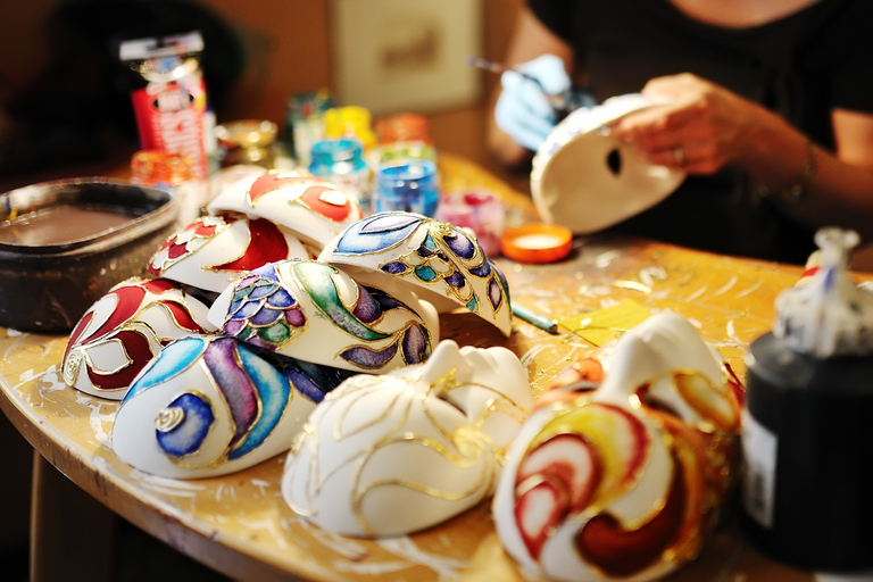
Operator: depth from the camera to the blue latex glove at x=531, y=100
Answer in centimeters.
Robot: 130.4
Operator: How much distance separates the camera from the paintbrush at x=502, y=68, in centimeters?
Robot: 128.2
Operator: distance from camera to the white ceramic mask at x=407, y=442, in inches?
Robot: 31.8
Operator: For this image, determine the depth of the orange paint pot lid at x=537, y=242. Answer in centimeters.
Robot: 120.3
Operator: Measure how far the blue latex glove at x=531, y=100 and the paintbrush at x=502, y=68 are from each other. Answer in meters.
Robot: 0.051
